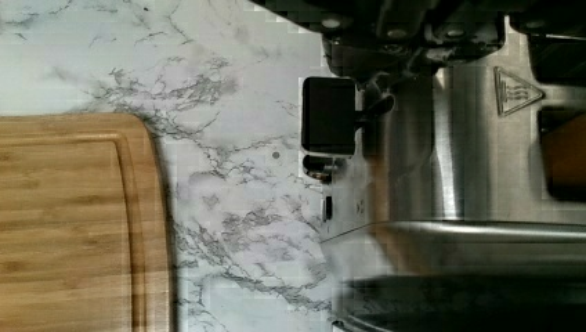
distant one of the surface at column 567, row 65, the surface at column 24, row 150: The surface at column 24, row 150
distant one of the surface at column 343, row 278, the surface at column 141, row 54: The surface at column 141, row 54
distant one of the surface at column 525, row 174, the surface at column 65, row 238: The surface at column 65, row 238
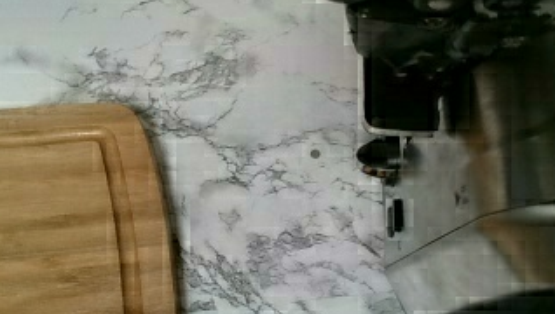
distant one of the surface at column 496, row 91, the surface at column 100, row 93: The surface at column 100, row 93
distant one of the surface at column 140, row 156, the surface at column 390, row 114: The surface at column 140, row 156
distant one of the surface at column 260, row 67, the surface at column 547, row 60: The surface at column 260, row 67
